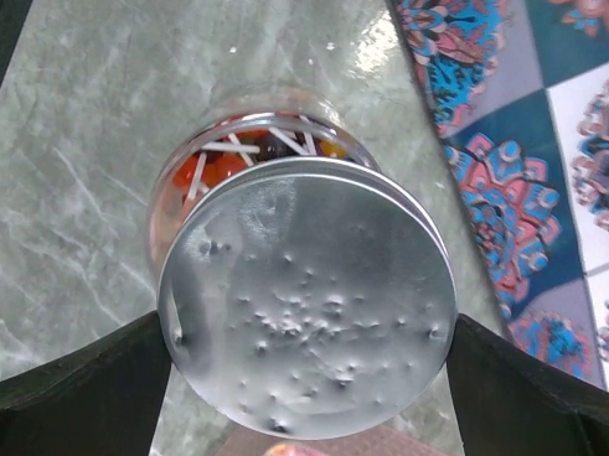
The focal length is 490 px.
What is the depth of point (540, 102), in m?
0.241
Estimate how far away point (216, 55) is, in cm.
22.2
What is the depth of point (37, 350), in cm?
28.1
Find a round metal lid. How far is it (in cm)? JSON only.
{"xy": [308, 294], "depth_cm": 13.2}
